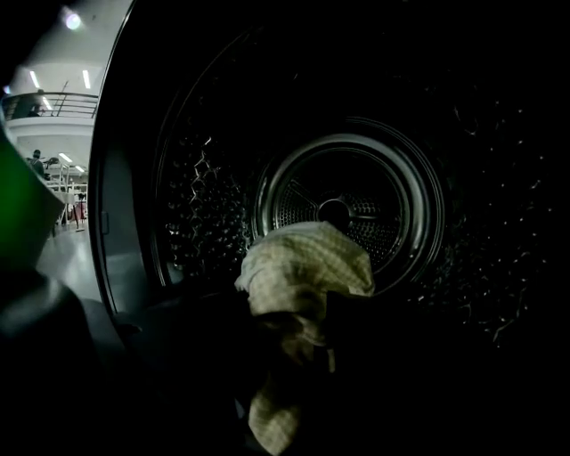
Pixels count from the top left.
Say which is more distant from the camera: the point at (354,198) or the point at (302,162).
The point at (302,162)

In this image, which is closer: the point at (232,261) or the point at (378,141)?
The point at (378,141)

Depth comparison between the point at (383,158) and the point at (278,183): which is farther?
The point at (278,183)

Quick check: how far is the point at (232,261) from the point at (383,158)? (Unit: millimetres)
About 539 millimeters

